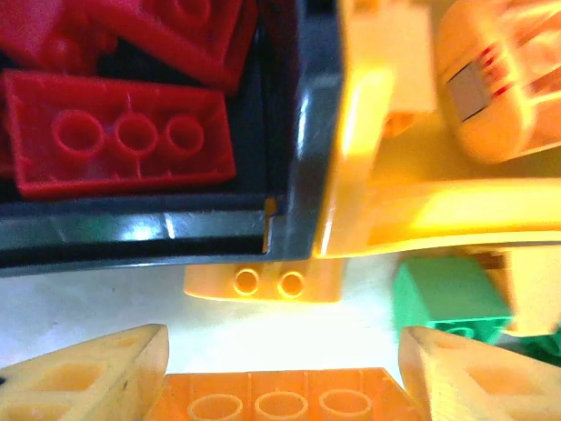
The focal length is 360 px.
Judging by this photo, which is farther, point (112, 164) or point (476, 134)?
point (476, 134)

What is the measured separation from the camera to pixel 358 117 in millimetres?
77

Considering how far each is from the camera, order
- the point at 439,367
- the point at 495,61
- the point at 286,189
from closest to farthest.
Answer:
the point at 439,367, the point at 286,189, the point at 495,61

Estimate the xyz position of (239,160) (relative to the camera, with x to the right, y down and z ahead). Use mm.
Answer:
(-16, -19, 138)

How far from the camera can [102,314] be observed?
0.136 m

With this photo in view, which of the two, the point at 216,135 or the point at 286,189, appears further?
the point at 216,135

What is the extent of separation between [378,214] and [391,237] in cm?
1.2

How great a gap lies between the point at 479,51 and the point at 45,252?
0.503 feet

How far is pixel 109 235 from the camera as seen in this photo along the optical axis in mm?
98

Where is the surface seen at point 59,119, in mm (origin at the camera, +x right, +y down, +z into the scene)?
(-63, -26, 100)

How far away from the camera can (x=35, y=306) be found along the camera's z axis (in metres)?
0.133

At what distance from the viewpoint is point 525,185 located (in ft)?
0.368

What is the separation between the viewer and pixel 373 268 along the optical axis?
0.495 ft

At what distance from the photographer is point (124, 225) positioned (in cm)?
9.7

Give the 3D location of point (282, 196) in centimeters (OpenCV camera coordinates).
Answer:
(0.0, -0.4, 9.5)

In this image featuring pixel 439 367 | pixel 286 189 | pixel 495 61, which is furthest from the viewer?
pixel 495 61

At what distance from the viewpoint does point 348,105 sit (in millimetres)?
74

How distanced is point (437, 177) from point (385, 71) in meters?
0.092

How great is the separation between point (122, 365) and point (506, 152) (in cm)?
13.8

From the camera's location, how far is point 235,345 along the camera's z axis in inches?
5.57

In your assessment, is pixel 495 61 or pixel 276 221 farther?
pixel 495 61

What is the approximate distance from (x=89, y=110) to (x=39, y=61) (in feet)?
0.069

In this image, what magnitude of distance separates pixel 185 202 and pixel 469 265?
0.363 ft
